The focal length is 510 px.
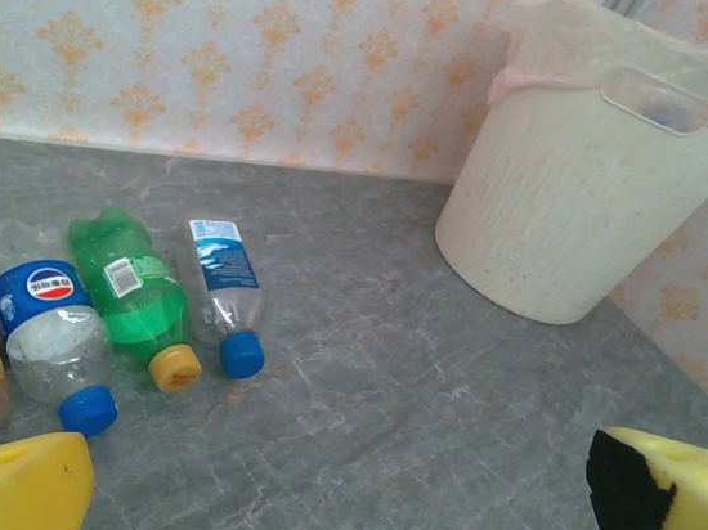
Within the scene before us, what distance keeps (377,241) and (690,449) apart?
1.736 ft

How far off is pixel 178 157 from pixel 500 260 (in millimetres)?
390

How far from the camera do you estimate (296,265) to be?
1.685 ft

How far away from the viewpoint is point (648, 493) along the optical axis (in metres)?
0.08

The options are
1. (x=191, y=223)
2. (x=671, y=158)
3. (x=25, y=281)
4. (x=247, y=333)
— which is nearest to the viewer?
(x=25, y=281)

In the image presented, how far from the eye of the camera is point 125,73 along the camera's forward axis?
55.0 centimetres

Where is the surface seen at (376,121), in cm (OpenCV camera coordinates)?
(3.2, -20.7, 73.6)

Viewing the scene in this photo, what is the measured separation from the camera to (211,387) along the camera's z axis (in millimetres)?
366

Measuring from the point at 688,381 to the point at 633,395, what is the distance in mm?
119

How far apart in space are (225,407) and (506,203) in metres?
0.36

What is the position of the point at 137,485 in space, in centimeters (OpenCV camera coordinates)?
(-13.0, 13.2, 29.4)

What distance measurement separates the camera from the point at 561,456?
1.456ft

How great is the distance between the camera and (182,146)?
2.074 feet

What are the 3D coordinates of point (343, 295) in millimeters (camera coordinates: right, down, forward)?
(-11, 30, 505)

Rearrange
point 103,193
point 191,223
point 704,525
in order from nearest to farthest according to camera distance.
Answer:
point 704,525
point 191,223
point 103,193

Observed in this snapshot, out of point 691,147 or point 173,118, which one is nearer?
point 691,147

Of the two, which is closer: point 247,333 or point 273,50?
point 247,333

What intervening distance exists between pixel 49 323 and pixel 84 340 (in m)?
0.02

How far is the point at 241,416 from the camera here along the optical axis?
35.7 cm

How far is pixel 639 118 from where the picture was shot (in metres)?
0.45

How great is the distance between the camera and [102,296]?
33.5 cm

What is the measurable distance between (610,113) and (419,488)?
1.166ft

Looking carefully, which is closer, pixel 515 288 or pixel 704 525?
pixel 704 525
